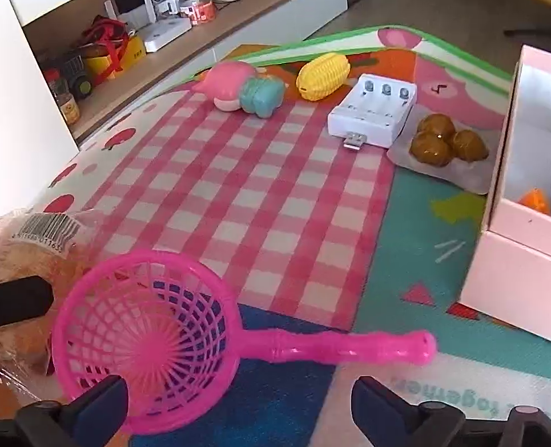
Is the point at (406,198) located more distant from the camera compared to the point at (109,40)? Answer: No.
Need the closer of the point at (479,139) and the point at (394,267) to the camera. Answer: point at (394,267)
Can you estimate how far the point at (109,40) is from the point at (479,139) (mm)? Leave out the unit. Answer: 1090
Could you estimate how far the point at (309,162) is from the camera (mm)? Leave out the unit. Answer: 286
Give an estimate of the distance between the point at (394,267) and the point at (136,88). Report lengths in mm. Leave out the unit. Answer: 1039
Which is more close to camera, the point at (383,200) or the point at (136,88)? Answer: point at (383,200)
Roughly how far is the point at (383,200) from the point at (309,162) in the actual scene (mm)? Leave out the unit. Answer: 60
